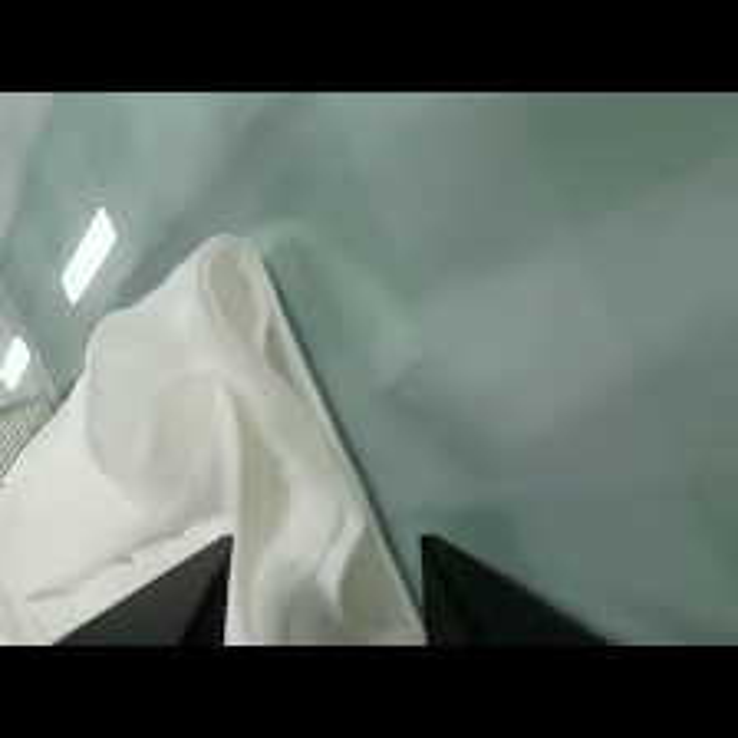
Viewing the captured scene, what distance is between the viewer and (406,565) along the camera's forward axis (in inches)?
7.55

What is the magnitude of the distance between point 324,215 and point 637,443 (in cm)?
8.1

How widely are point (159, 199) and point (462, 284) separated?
115 mm

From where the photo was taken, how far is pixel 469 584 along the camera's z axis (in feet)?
0.526

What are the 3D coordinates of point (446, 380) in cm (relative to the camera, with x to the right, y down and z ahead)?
(2.6, -0.6, 15.4)

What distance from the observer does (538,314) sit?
0.129m

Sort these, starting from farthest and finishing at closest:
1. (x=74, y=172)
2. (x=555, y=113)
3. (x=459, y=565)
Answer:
(x=74, y=172) > (x=459, y=565) > (x=555, y=113)

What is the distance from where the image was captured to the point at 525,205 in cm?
12.3

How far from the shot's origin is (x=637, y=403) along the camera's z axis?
121 mm

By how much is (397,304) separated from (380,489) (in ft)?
0.171

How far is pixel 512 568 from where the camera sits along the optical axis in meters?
0.161

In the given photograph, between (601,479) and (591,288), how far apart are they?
3.5 centimetres

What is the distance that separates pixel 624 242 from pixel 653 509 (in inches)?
1.77

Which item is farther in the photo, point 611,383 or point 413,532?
point 413,532

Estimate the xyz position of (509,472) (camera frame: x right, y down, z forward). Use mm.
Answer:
(37, 12, 150)

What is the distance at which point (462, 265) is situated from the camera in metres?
0.138

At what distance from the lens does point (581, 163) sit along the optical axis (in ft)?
0.369

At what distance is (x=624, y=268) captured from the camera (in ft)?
0.373

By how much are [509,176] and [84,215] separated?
0.614 feet

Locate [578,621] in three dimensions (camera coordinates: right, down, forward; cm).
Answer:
(5.1, 4.2, 15.1)

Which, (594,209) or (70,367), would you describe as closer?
(594,209)

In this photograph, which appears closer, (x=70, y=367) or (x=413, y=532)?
(x=413, y=532)

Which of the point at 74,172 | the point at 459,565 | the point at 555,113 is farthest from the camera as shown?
the point at 74,172
